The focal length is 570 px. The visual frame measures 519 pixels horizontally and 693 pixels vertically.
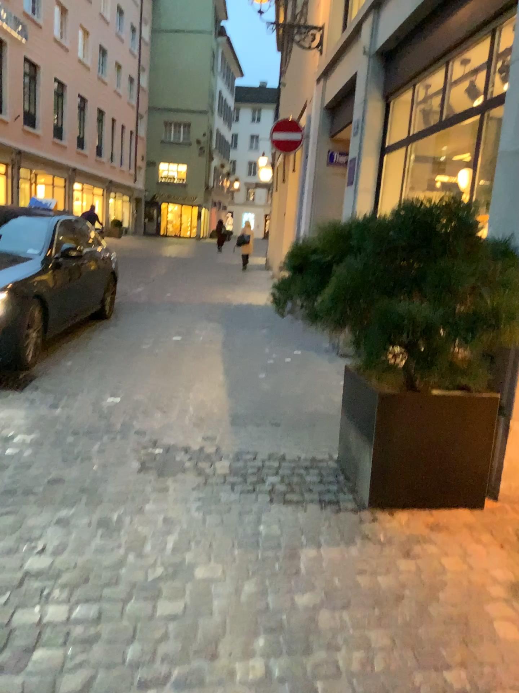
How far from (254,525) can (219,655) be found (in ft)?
2.82

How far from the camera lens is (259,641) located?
187 cm

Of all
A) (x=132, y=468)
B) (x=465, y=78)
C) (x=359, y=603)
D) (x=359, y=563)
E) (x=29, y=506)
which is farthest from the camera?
(x=465, y=78)

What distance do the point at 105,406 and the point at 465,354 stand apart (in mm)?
2783

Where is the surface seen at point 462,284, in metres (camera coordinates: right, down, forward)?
(0.89, -0.24, 2.50)

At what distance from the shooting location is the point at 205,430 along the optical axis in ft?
12.7

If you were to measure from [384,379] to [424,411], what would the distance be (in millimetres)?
444

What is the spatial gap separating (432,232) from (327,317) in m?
0.59

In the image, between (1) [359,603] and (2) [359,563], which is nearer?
(1) [359,603]

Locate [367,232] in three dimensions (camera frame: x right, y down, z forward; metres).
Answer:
(0.50, -0.49, 2.65)

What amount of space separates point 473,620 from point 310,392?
294 cm

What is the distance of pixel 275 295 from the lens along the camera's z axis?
287 cm

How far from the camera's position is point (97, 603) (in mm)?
2021

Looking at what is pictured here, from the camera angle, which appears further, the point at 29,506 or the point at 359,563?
the point at 29,506

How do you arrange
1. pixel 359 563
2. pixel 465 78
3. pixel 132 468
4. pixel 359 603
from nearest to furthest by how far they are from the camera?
pixel 359 603 → pixel 359 563 → pixel 132 468 → pixel 465 78

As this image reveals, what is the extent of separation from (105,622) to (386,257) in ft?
5.95

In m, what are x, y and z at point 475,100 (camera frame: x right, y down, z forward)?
(1.48, -1.62, 3.90)

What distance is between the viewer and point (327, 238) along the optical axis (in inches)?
114

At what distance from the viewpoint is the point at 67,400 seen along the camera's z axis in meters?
4.40

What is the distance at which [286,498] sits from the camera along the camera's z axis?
2.93 meters

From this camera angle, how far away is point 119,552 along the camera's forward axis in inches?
92.6

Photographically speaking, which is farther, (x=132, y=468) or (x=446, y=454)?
(x=132, y=468)

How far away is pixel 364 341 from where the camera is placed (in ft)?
7.99
